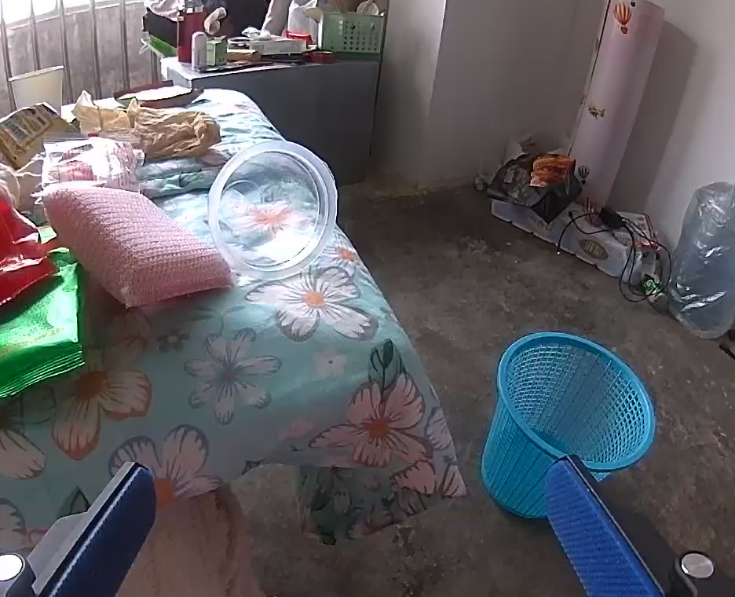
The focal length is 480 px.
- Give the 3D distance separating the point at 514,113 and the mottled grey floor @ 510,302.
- Estimated: 81.2 cm.
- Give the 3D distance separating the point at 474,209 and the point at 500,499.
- Estimated: 101.7 cm.
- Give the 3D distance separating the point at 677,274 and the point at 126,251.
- Estimated: 140.0 cm.
